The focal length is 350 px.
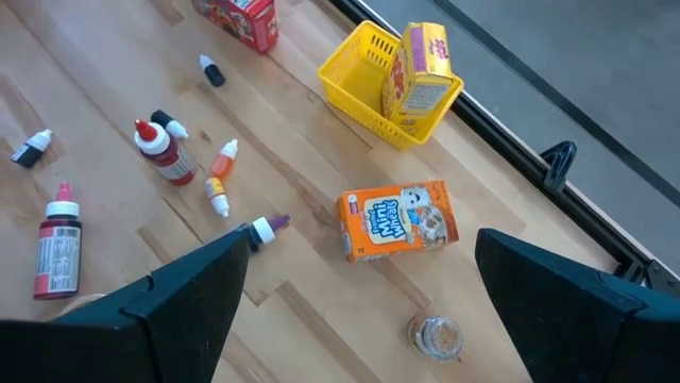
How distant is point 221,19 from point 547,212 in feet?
1.65

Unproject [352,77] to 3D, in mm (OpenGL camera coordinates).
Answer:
(19, 152, -475)

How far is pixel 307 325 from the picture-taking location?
372 millimetres

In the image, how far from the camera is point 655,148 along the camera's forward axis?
1.56 metres

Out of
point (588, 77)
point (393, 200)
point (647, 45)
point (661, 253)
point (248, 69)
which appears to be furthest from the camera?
point (647, 45)

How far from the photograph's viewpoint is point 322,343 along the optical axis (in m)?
0.37

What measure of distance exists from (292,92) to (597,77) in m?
1.84

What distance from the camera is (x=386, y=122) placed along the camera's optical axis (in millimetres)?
406

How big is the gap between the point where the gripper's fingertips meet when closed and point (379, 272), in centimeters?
30.3

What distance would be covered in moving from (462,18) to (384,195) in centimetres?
166.5

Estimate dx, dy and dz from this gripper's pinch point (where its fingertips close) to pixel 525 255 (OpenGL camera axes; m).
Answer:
(0.035, 0.002, 0.025)

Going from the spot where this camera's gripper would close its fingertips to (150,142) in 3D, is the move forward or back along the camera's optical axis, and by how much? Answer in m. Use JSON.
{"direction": "forward", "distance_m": 0.209}

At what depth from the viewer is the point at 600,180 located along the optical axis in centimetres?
146.3

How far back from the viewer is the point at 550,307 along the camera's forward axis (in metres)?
0.08

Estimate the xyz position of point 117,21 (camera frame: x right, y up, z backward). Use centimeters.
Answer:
(-30.3, 22.8, -46.8)

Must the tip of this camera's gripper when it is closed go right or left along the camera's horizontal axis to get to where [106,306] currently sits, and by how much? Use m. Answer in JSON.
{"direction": "left", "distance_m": 0.052}

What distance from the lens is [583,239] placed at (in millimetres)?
442

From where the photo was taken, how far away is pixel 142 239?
0.38 meters

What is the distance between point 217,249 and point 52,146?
442 millimetres

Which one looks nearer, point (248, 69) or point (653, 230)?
point (248, 69)

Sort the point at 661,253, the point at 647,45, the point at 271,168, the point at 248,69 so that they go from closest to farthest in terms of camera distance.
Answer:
the point at 271,168
the point at 248,69
the point at 661,253
the point at 647,45

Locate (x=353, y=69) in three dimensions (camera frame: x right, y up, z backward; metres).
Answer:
(0.021, 0.163, -0.476)

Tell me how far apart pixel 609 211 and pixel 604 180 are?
139 millimetres

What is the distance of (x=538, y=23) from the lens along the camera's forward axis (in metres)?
1.75

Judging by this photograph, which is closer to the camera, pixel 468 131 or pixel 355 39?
pixel 355 39

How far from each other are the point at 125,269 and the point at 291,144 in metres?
0.23
